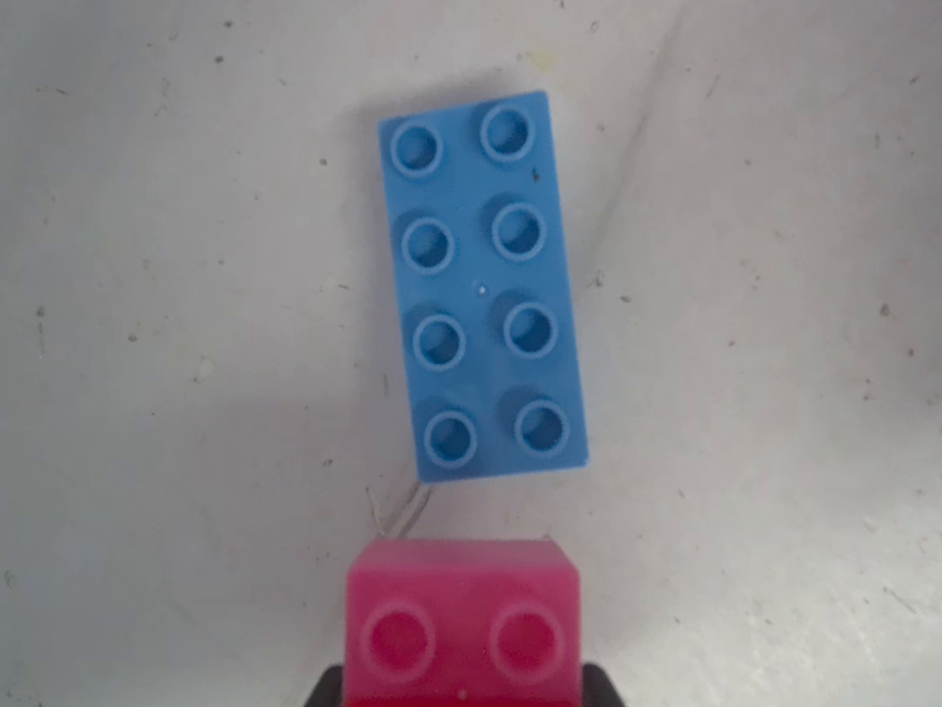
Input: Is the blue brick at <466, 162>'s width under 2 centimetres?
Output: nope
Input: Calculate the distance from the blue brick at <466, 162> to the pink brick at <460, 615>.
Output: They're about 7.1 centimetres apart.
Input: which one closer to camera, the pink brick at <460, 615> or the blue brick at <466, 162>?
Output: Pretty sure it's the pink brick.
